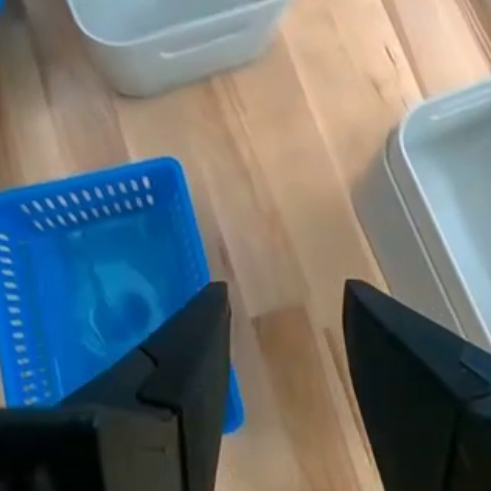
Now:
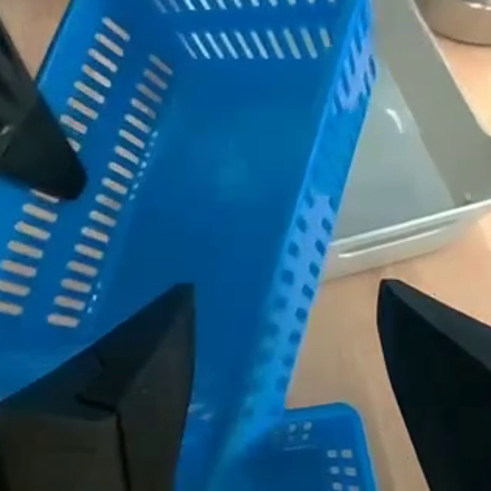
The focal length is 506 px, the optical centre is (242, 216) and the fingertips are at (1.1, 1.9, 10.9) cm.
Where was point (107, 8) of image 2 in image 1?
out of view
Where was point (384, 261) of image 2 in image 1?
[206, 70]
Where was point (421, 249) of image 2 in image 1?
[236, 59]
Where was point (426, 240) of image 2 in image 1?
[236, 46]
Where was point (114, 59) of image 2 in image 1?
out of view
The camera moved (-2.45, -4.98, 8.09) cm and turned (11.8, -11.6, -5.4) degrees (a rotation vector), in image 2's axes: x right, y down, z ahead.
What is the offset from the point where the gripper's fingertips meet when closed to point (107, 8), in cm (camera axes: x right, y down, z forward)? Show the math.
In image 1: out of view, so can't triangulate
Estimated depth ≈ 20.7 cm
Right of the camera = (x - centre x) * depth / focal length = (107 - 242) * 20.7 / 506 = -5.5 cm
Down from the camera = (y - centre y) * depth / focal length = (8 - 216) * 20.7 / 506 = -8.5 cm
From the fingertips = (right, down, depth) - fingertips = (-5.5, -8.5, 20.7) - (1.1, 1.9, 10.9) = (-6.6, -10.4, 9.8) cm
Would closing now pinch that exact spot? no
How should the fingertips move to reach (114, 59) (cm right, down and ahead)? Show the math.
In image 1: out of view, so can't triangulate
Estimated depth ≈ 21.2 cm
Right of the camera = (x - centre x) * depth / focal length = (114 - 242) * 21.2 / 506 = -5.4 cm
Down from the camera = (y - centre y) * depth / focal length = (59 - 216) * 21.2 / 506 = -6.6 cm
From the fingertips = (right, down, depth) - fingertips = (-5.4, -6.6, 21.2) - (1.1, 1.9, 10.9) = (-6.5, -8.5, 10.3) cm
Would closing now pinch that exact spot? no
